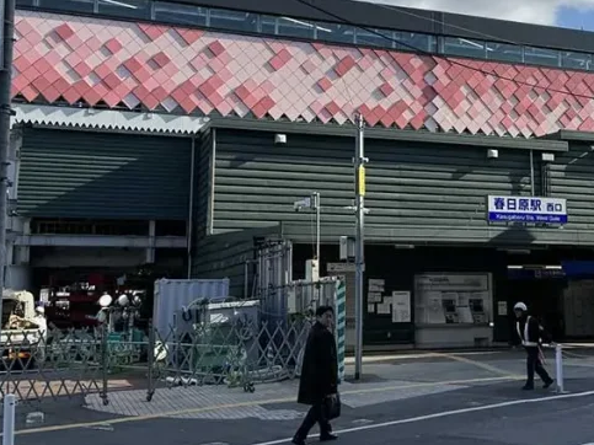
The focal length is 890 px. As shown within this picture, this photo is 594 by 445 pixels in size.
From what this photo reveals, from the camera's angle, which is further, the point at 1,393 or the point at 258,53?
the point at 258,53

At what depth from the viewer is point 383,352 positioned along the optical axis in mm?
27765

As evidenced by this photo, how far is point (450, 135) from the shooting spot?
89.8ft

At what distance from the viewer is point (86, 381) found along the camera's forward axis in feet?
61.5

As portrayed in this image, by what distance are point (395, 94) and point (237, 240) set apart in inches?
655

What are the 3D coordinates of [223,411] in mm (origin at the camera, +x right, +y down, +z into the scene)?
(-1196, 3158, 15608)

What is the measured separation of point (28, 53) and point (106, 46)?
9.22ft

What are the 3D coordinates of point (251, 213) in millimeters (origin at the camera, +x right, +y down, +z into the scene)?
(-1243, -279, 25642)

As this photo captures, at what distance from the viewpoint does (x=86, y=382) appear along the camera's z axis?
735 inches

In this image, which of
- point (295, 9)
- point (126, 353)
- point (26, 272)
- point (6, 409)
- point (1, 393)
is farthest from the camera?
point (295, 9)

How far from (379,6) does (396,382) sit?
92.2 ft

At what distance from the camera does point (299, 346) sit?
20.1 meters

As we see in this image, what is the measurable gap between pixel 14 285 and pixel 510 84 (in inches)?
936

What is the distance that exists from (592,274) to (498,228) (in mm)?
5712

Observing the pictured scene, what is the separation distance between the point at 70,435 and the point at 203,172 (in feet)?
51.8

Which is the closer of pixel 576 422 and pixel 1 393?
pixel 576 422

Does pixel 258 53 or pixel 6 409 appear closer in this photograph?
pixel 6 409

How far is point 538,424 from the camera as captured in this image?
12935mm

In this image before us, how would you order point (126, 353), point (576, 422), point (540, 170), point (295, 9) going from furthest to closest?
point (295, 9) > point (540, 170) > point (126, 353) > point (576, 422)

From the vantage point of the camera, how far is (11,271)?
1295 inches

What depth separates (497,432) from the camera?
12365 mm

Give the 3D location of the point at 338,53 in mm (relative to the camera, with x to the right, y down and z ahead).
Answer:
(1832, -7436, 38917)

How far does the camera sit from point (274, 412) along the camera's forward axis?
50.4ft
